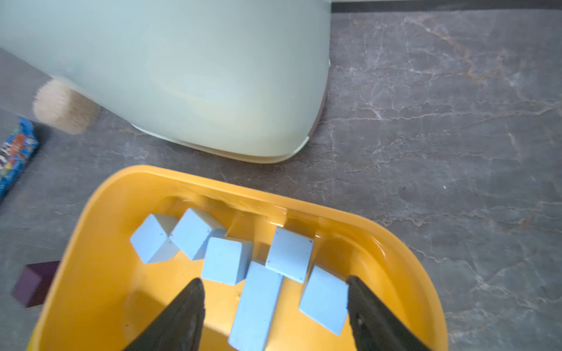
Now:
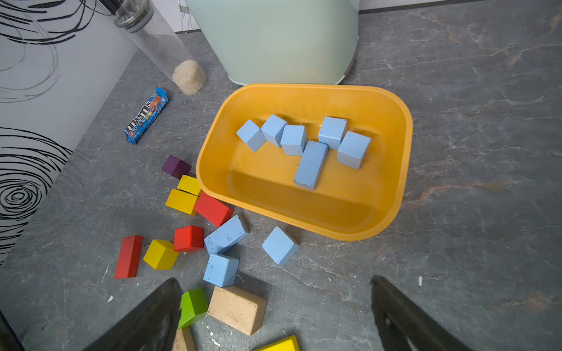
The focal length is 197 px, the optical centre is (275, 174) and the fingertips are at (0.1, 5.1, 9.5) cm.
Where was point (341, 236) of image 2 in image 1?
out of view
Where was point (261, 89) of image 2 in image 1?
[159, 177]
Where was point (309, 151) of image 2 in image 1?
[253, 285]
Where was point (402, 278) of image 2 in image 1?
out of view
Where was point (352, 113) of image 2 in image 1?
[321, 220]
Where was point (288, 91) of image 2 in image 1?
[207, 188]
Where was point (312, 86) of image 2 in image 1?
[246, 191]
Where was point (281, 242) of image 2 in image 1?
out of view
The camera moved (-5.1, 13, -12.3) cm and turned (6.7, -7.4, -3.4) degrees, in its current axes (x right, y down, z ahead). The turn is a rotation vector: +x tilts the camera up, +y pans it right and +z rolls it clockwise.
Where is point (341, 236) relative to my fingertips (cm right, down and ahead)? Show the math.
Same point in image 1: out of view, so can't triangulate
Depth ≈ 17.9 cm
Right of the camera ≈ 6.1 cm
Down from the camera ≈ 5.3 cm
Offset = (right, down, depth) - fingertips = (6.1, 5.3, 17.9) - (0.1, 5.1, 9.5) = (6.0, 0.2, 8.4) cm
Between the fingers? no
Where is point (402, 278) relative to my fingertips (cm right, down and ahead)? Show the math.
Same point in image 1: out of view, so can't triangulate
Depth ≈ 20.7 cm
Right of the camera ≈ 13.4 cm
Down from the camera ≈ 10.2 cm
Offset = (right, down, depth) - fingertips = (13.4, 10.2, 20.7) - (0.1, 5.1, 9.5) = (13.3, 5.1, 11.2) cm
Between the fingers? no
